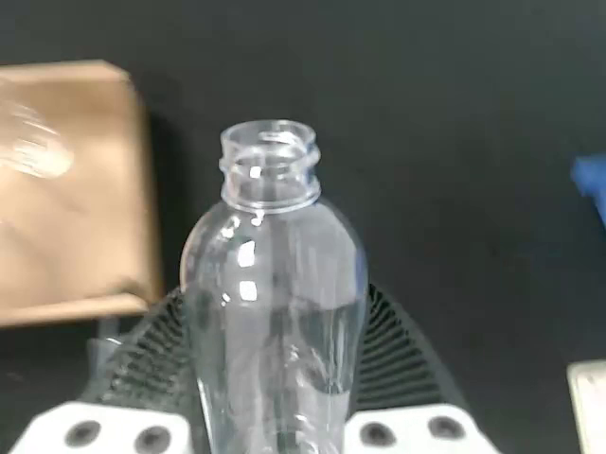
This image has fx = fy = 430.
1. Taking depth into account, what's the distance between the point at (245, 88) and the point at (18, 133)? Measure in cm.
16.7 cm.
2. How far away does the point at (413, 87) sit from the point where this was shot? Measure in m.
0.339 m.
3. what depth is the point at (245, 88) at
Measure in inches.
13.0 in.
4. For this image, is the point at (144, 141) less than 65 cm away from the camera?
Yes.
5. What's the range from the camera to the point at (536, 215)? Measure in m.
0.323 m.
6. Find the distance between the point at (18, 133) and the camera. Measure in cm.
31.0 cm.
